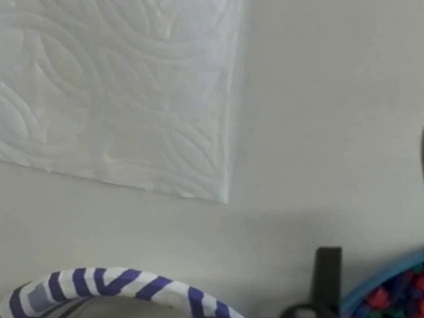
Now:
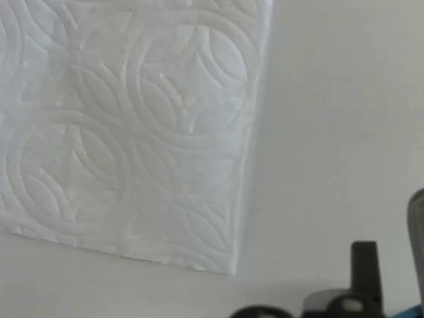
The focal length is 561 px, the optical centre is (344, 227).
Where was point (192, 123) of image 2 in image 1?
[169, 27]
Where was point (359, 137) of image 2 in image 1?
[365, 45]
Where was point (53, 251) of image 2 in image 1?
[25, 176]
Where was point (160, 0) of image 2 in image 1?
out of view
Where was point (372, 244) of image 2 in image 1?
moved
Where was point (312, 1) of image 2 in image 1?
out of view
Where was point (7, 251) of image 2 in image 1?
out of view
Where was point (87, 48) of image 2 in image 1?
out of view
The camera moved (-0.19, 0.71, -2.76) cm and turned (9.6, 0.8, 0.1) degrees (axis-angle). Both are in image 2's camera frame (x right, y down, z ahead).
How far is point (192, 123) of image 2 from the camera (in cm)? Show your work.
Same point in image 1: (169, 27)
Lens distortion: small
With the camera's turn undone = (169, 27) rotated by (-9.6, -0.8, -0.1) degrees = (168, 128)
Parallax in x = 168 - 192 = -24 px
Pixels from centre = 168 - 344 = -176 px
Depth = (focal length * move right - pixels from centre * move ahead) / parallax = (561 * (-0.19) - (-176) * (-2.76)) / (-24) = (-106.59 - 485.76) / (-24) = -592.35 / (-24) = 24.7 cm
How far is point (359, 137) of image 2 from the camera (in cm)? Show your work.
Same point in image 1: (365, 45)
Lens distortion: small
With the camera's turn undone = (365, 45) rotated by (-9.6, -0.8, -0.1) degrees = (356, 144)
Parallax in y = 144 - 137 = 7 px, too small to triangulate
Depth ≈ 23.8 cm
